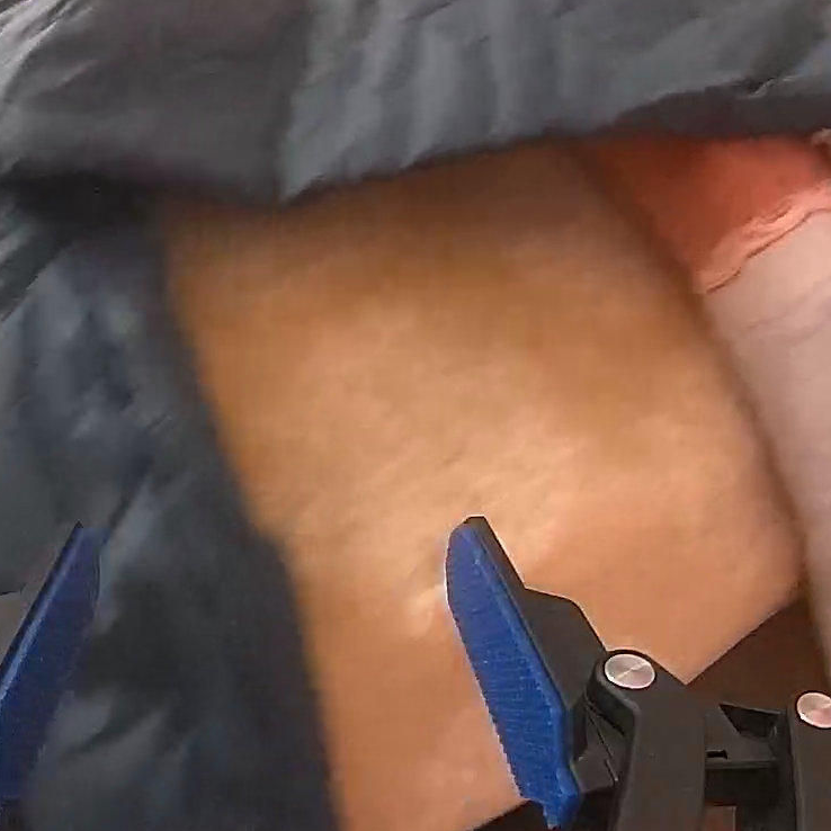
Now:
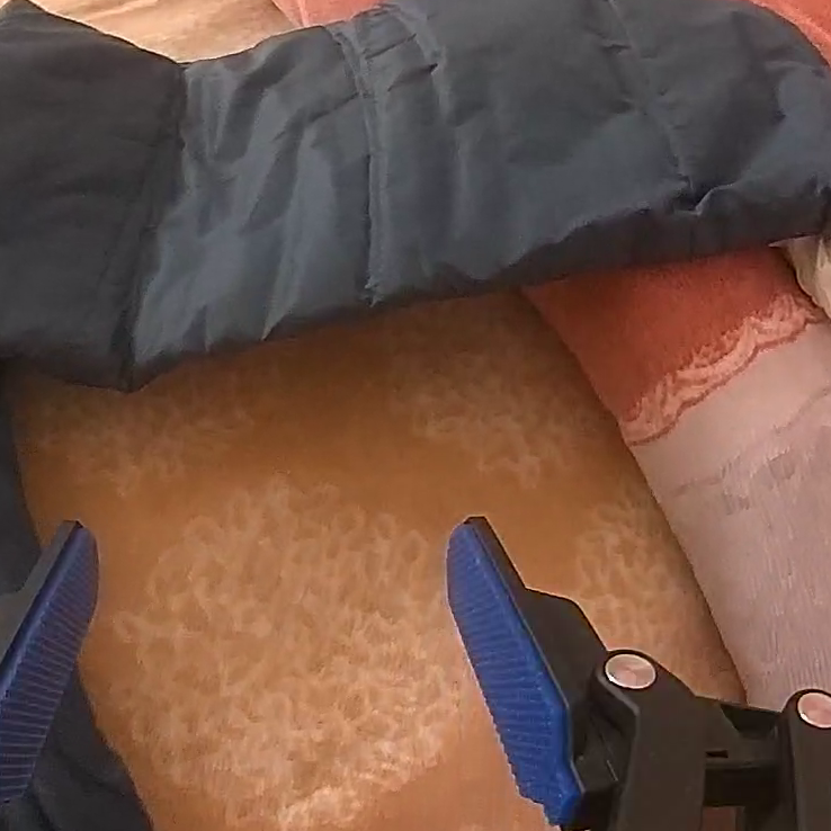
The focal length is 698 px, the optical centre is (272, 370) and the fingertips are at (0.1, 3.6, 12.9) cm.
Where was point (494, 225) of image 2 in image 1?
[594, 93]
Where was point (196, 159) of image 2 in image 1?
[323, 39]
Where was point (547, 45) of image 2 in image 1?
out of view
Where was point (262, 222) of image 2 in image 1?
[395, 84]
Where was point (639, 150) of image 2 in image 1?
[709, 47]
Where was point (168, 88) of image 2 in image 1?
out of view
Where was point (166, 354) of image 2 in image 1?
[315, 182]
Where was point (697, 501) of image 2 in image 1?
[762, 337]
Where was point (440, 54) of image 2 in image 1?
out of view
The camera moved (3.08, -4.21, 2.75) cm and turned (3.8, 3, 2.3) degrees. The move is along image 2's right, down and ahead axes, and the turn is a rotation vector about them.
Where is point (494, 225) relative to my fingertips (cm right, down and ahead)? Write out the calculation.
Same point in image 1: (594, 93)
Lens distortion: too large to triangulate
Depth by eye: about 18.1 cm
Right of the camera: about 6.1 cm
Down from the camera: about -4.0 cm
From the fingertips = (right, down, depth) - fingertips = (6.1, -4.0, 18.1) - (0.1, 3.6, 12.9) = (6.0, -7.6, 5.2) cm
Between the fingers? no
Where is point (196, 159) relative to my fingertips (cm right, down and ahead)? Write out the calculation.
Same point in image 1: (323, 39)
Lens distortion: too large to triangulate
Depth by eye: about 24.8 cm
Right of the camera: about -2.8 cm
Down from the camera: about -7.8 cm
From the fingertips = (right, down, depth) - fingertips = (-2.8, -7.8, 24.8) - (0.1, 3.6, 12.9) = (-2.9, -11.4, 11.9) cm
Between the fingers? no
